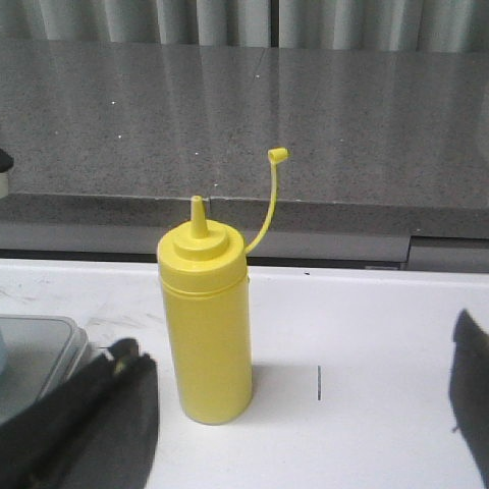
Determine whether the seasoning bottle is within 22 inches of the end-effector fingertips. Yep.
